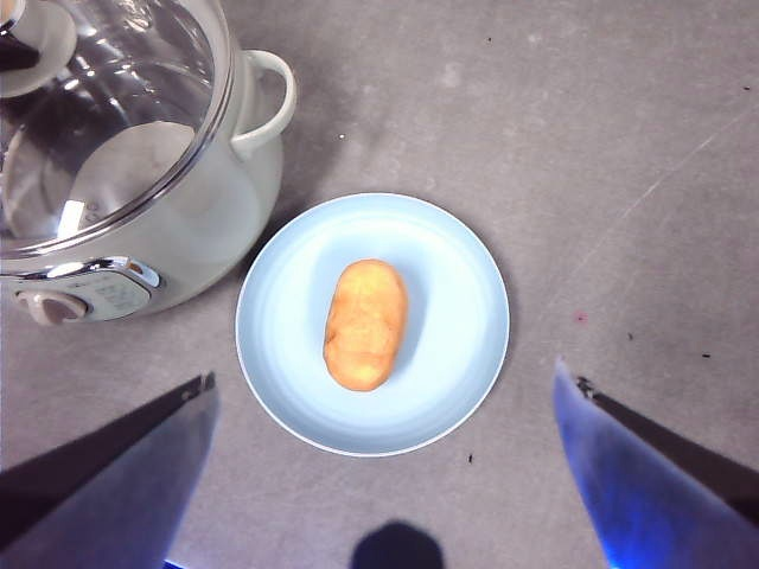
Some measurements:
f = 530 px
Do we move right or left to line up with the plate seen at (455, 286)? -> right
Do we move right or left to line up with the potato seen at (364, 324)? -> left
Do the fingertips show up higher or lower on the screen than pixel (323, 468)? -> higher
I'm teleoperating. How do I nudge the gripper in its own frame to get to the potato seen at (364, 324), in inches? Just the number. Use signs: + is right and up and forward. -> (-0.6, -3.2, 8.1)
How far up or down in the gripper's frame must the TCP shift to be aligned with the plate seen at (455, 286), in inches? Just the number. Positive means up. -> -3.2
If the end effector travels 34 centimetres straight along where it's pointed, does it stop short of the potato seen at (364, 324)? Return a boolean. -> false
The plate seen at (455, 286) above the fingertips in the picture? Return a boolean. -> true
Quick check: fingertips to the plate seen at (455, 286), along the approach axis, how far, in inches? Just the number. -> 10.7
